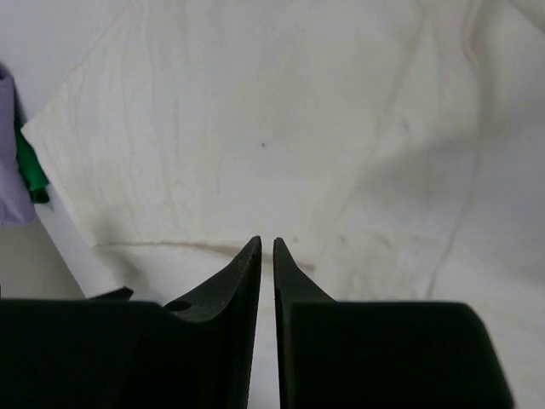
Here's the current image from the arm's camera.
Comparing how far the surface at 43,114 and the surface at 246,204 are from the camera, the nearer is the surface at 246,204.
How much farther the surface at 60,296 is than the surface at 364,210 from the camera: 49 centimetres.
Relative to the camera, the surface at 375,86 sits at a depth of 17 centimetres.
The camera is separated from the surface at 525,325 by 18 centimetres.
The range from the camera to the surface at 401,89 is 17 centimetres.
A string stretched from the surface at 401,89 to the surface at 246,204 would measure 15 centimetres.
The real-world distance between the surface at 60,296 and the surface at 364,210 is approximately 74 centimetres.
